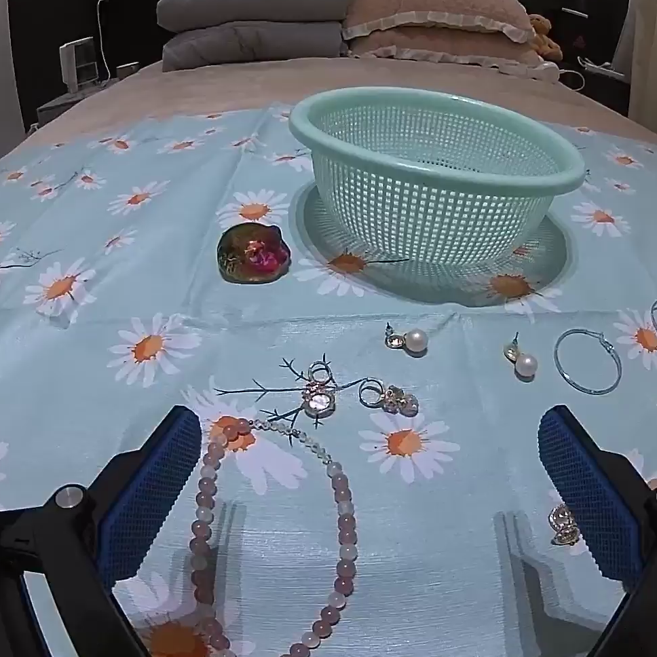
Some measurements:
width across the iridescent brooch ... 4.5 centimetres.
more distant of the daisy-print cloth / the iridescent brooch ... The daisy-print cloth.
